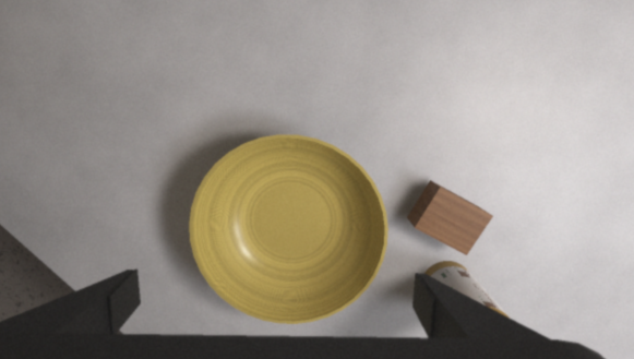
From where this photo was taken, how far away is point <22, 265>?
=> 23 inches
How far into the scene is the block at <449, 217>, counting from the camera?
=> 15 inches
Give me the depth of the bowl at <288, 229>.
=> 16 inches
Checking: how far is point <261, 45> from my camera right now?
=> 15 inches
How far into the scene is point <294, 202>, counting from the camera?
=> 16 inches
